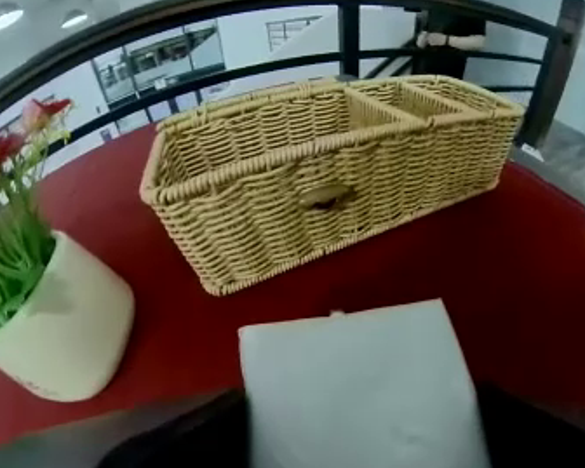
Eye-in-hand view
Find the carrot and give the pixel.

No carrot in view, so I can't say.

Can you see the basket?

Yes.

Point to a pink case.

I can't tell, because I don't see any pink case.

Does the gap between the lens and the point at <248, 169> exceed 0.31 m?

No.

